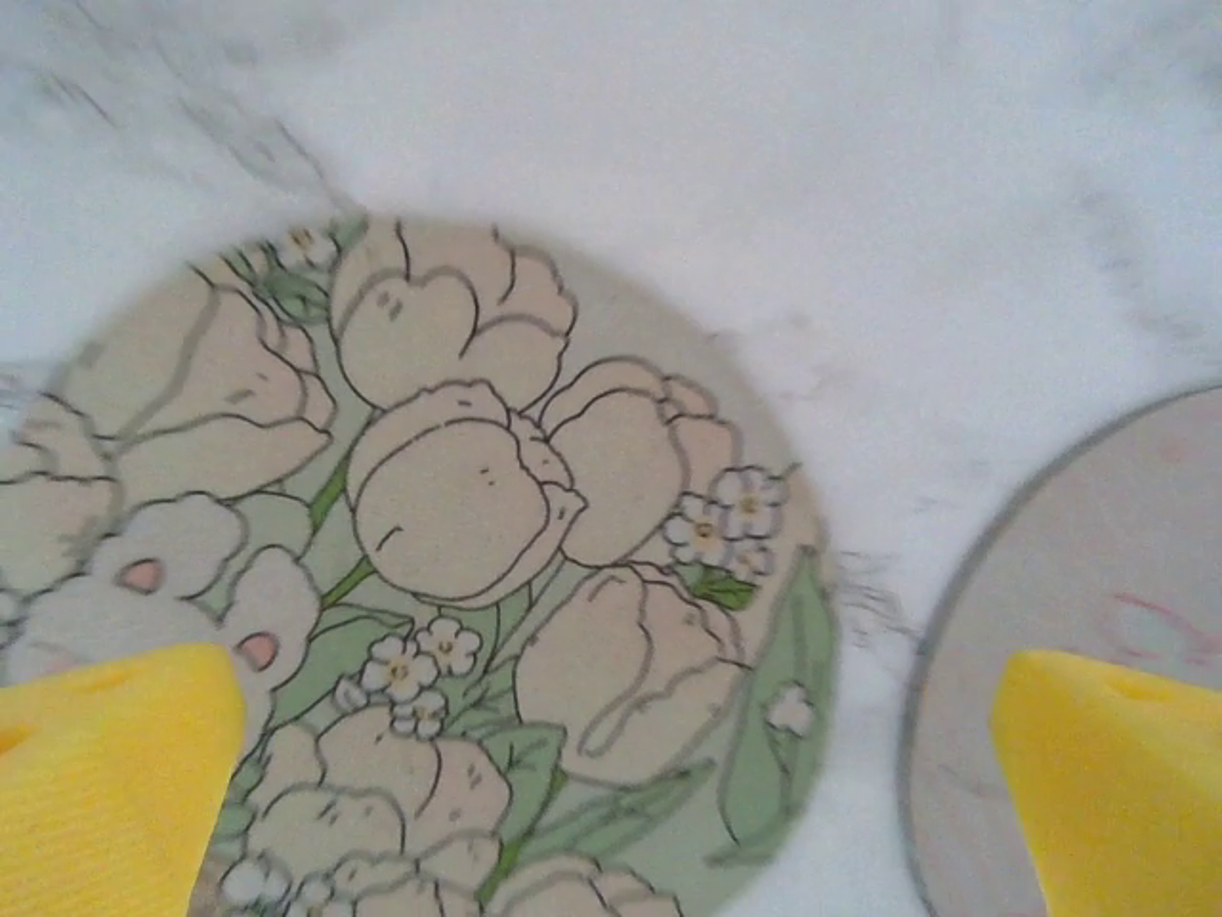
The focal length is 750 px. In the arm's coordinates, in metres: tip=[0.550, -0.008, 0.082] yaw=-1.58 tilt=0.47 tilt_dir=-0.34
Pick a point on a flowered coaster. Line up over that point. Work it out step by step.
Flowered coaster: pixel (493, 535)
Spot straight below the gripper: (566, 571)
Offset right in the image ≈ -0.015 m
Offset up in the image ≈ 0.008 m
Image right, in the arm's axes = (cos(yaw), sin(yaw)) = (cos(-1.58), sin(-1.58)) = (-0.009, -1.000)
Image up, in the arm's axes = (-sin(yaw), cos(yaw)) = (1.000, -0.009)
Move = offset right × image right + offset up × image up = -0.015 × (-0.009, -1.000) + 0.008 × (1.000, -0.009) = (0.008, 0.015) m
Goal = tip + move = (0.550, -0.008) + (0.008, 0.015) = (0.558, 0.007) m
Length of the move = √(0.008² + 0.015²) = 0.017 m
Lined up before the move (within 0.02 m)? 0.017 < 0.02, so yes
